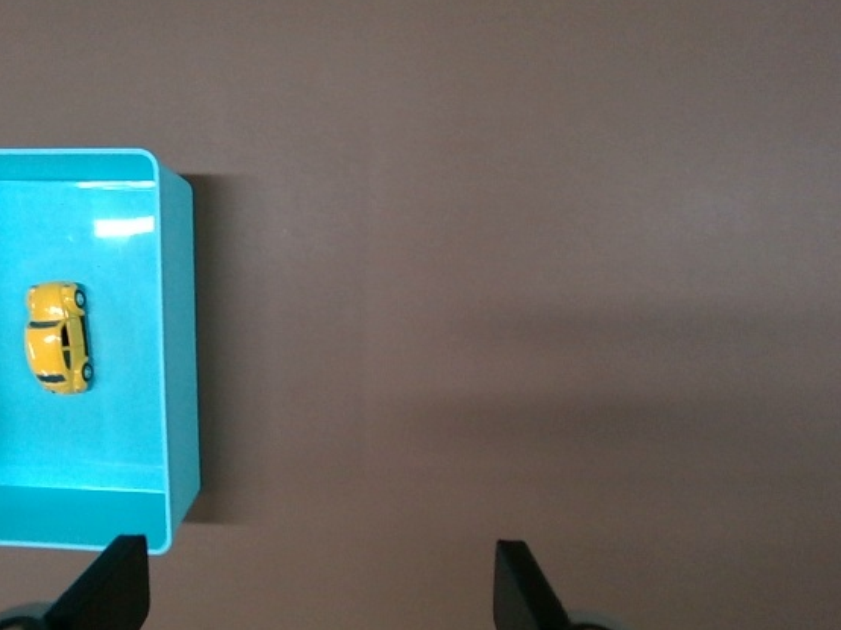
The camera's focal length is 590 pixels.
[request] Turned upside down by a half turn, would the image show the yellow beetle car in its left half?
[reply] No
[request] If you faced the camera, which of your ears, right or left, would be farther from the yellow beetle car?
[reply] Left
